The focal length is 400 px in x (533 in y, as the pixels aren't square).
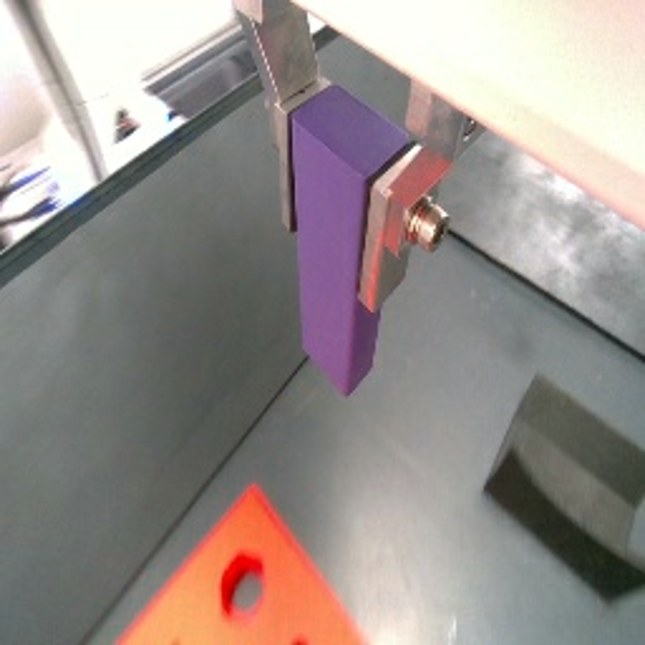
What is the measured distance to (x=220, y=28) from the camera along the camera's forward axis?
812 mm

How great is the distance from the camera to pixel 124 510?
0.342 meters

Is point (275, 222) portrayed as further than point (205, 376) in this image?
Yes

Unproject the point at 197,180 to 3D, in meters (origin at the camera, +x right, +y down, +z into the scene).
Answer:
(-0.113, -0.105, 0.379)

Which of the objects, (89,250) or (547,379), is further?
(547,379)

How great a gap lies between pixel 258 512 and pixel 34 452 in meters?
0.178

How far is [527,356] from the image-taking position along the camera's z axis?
18.05 inches

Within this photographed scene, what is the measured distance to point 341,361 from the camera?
0.194m

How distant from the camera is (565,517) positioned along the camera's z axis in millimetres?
325

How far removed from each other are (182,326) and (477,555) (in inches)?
12.40

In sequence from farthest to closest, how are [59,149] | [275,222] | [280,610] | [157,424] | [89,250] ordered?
[59,149] > [275,222] > [157,424] > [89,250] > [280,610]

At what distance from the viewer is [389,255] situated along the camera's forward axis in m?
0.140

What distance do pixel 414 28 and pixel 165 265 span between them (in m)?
0.324

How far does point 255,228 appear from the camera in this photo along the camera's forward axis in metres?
0.414

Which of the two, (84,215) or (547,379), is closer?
(84,215)

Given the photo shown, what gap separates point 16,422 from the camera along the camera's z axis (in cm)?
29.6

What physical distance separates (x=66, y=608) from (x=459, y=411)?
1.273ft

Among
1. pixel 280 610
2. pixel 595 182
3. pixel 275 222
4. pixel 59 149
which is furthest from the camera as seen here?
pixel 59 149

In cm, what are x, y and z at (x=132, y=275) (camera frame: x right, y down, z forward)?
(-15.9, -3.2, 34.3)

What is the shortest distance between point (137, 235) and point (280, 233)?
148 millimetres

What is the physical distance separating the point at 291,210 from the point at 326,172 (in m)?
0.025

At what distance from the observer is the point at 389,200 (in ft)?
0.394

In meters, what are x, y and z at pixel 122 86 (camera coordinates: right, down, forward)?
(-0.236, -0.220, 0.480)
